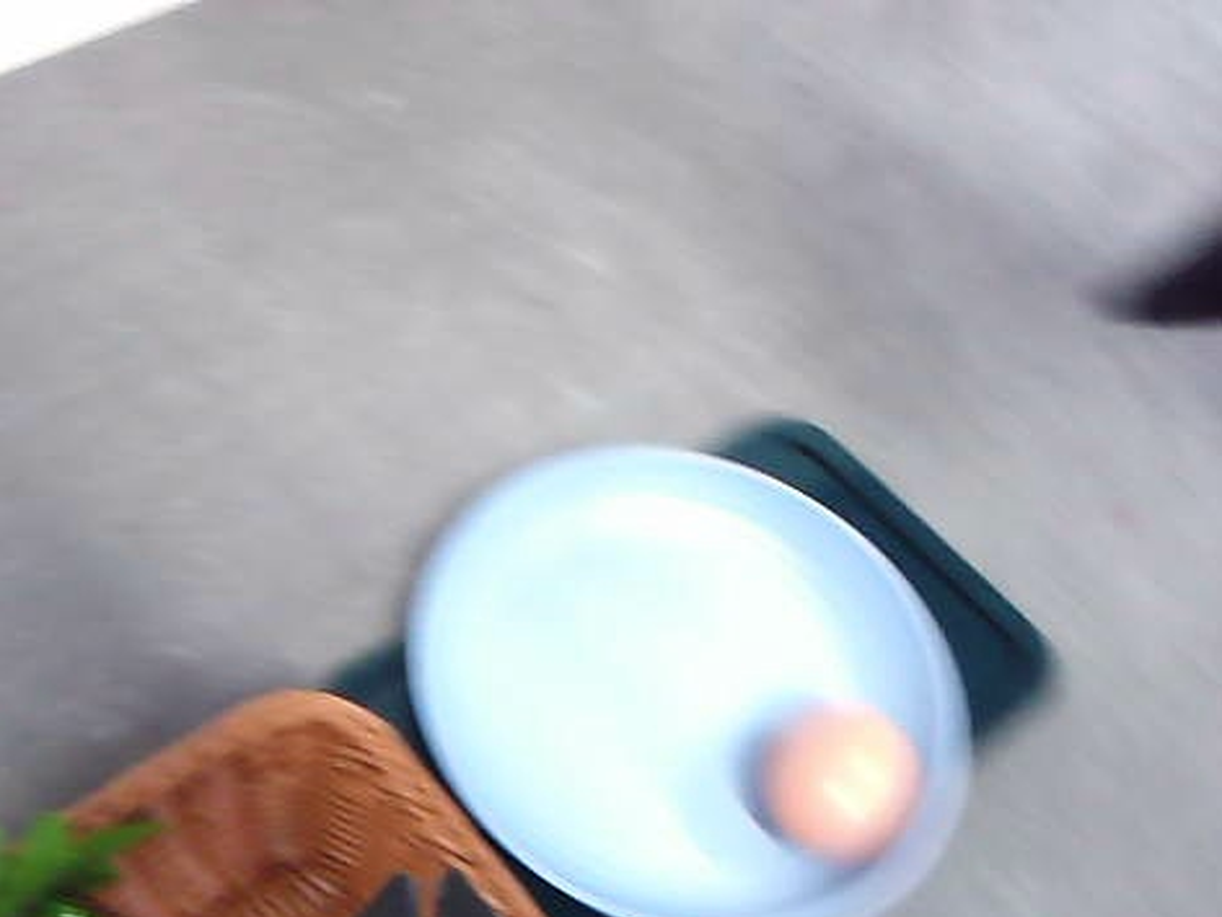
(1) Is a small cleared corner of the counter enough for the light-blue plate at <630, 610> if it's enough for the egg at <842, 770>?
Solution: No.
(2) Want the egg at <842, 770> farther from the image centre? Push it from which side, right or left?
Solution: Left.
